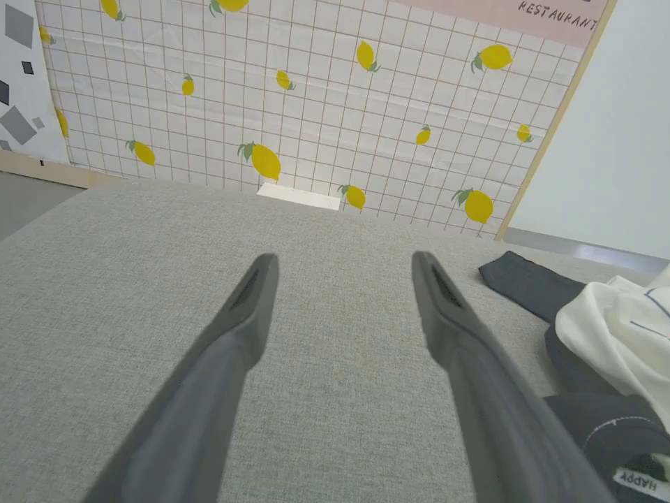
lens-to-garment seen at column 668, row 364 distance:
19.3 centimeters
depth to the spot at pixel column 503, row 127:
81.4 centimeters
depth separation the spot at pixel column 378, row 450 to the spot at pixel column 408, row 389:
3.3 centimeters
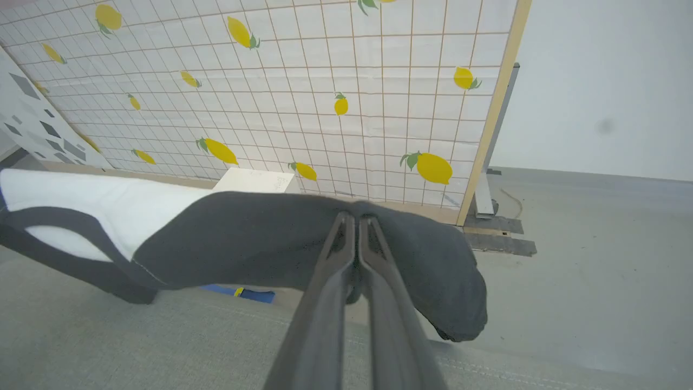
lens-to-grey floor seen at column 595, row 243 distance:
65.4 centimeters
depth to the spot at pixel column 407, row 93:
50.7 centimeters
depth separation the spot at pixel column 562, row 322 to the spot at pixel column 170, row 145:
27.1 centimeters
